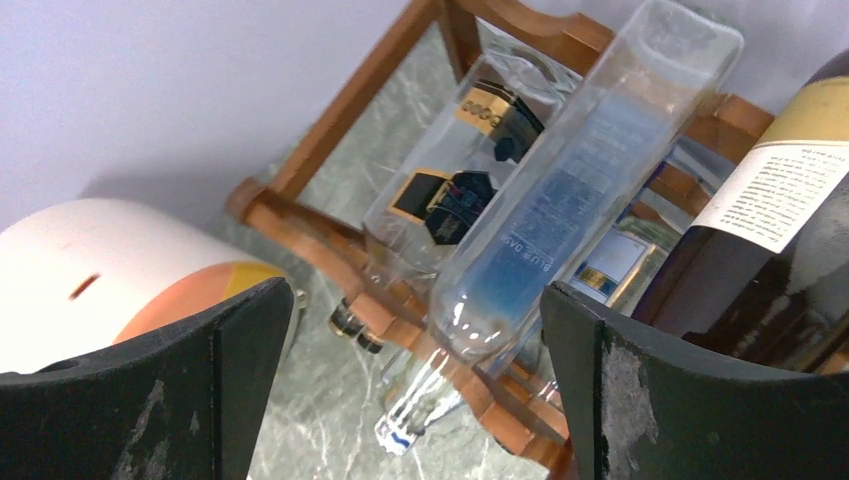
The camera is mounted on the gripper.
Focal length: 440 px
<question>Say whether the wine rack at (526, 424) appears up or down from the bottle at (747, 295) in the image.</question>
<answer>down</answer>
<question>Look at the wine rack at (526, 424): is the bottle at (747, 295) to its left or its right in the photo?</question>
<answer>right</answer>
